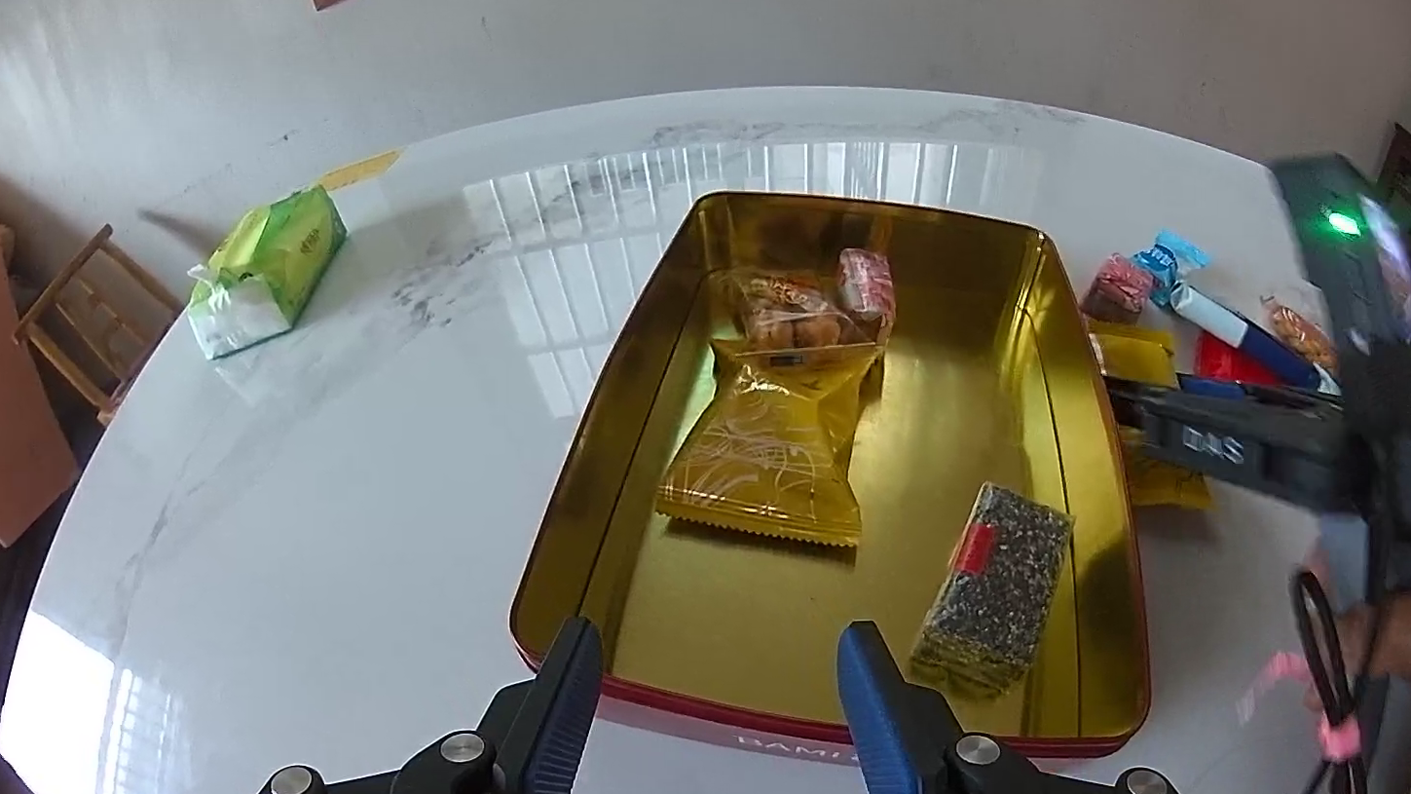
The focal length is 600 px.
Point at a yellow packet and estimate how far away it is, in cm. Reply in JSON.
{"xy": [764, 461], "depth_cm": 21.7}
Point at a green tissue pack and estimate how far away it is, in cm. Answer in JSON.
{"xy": [251, 293], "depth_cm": 31.1}
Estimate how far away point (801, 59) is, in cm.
93.0
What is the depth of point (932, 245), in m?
0.265
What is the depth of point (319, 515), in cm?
24.4
